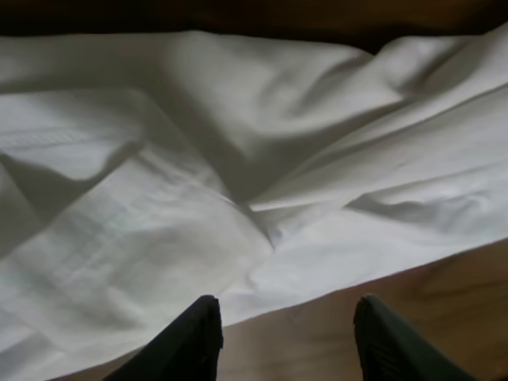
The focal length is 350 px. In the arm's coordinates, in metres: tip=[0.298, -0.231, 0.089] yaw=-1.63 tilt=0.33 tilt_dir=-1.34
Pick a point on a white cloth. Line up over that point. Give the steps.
White cloth: at (257, 170)
Going straight down, the gripper lands at: (232, 196)
Error right in the image ≈ 0.014 m
Error up in the image ≈ 0.011 m
Image right, in the arm's axes = (cos(yaw), sin(yaw)) = (cos(-1.63), sin(-1.63)) = (-0.059, -0.998)
Image up, in the arm's axes = (-sin(yaw), cos(yaw)) = (0.998, -0.059)
Move = error right * image right + error up * image up = 0.014 * (-0.059, -0.998) + 0.011 * (0.998, -0.059) = (0.010, -0.015) m
Target = tip + move = (0.298, -0.231) + (0.010, -0.015) = (0.308, -0.246) m
Distance to move = sqrt(0.010^2 + (-0.015)^2) = 0.018 m
Already lined up (within 0.02 m)? 0.018 < 0.02, so yes
